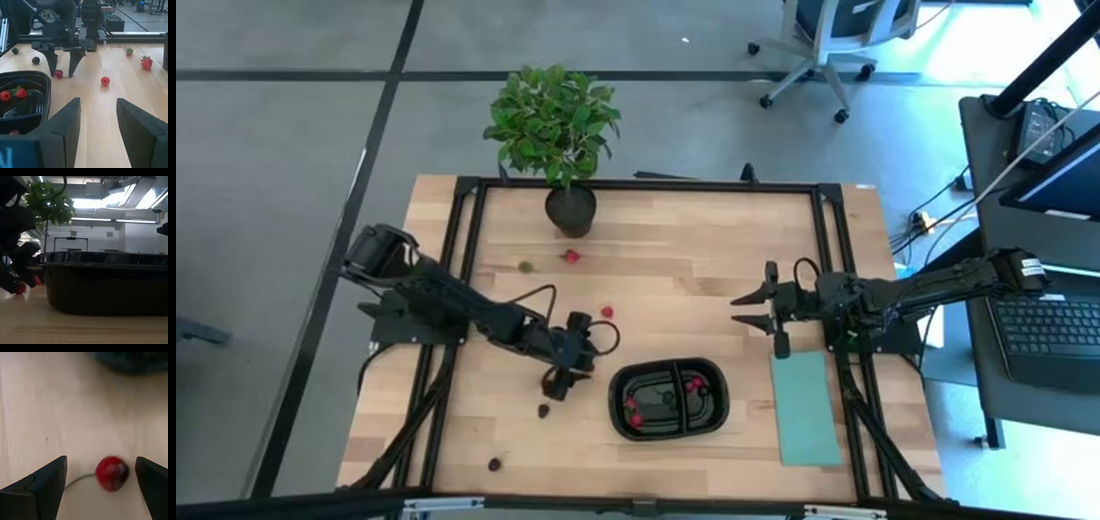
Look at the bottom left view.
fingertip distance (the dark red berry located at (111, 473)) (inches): 0.4
